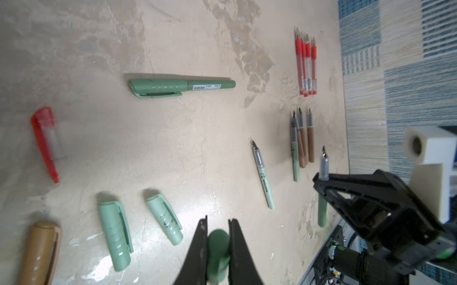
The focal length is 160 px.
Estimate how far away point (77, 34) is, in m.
0.13
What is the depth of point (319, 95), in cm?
44.6
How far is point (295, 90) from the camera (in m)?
0.36
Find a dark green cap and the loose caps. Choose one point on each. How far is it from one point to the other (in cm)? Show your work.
Dark green cap: pixel (219, 246), depth ≈ 7.1 cm
Loose caps: pixel (115, 234), depth ≈ 13.6 cm
Difference in the image plane ≈ 9.4 cm
Depth difference = 13.6 - 7.1 = 6.5 cm
Straight-line distance = √(difference in the image plane² + depth difference²) = √(9.4² + 6.5²) = 11.4 cm
